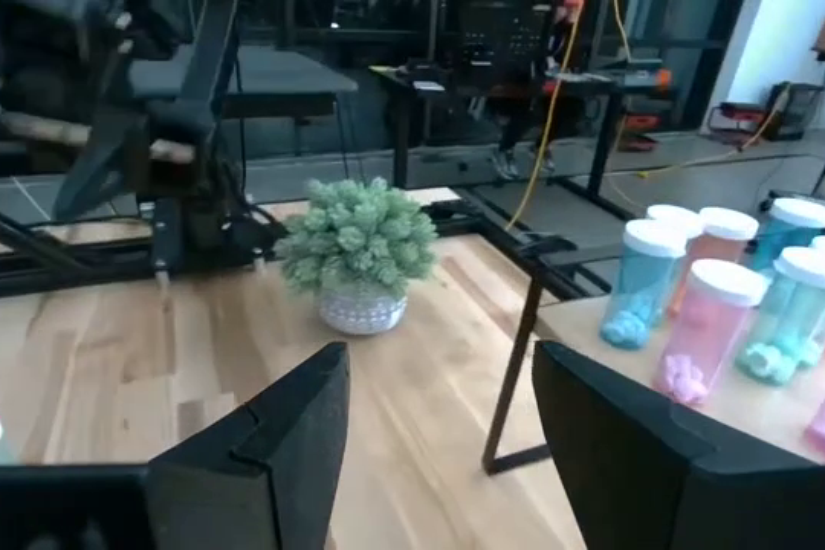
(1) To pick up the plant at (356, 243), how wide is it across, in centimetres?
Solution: 13.1 centimetres wide.
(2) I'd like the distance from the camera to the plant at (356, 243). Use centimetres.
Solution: Close to 41.7 centimetres.
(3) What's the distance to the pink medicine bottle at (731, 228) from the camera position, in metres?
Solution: Its depth is about 0.245 metres.
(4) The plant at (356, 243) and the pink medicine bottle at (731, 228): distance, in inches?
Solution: Around 10.4 inches.
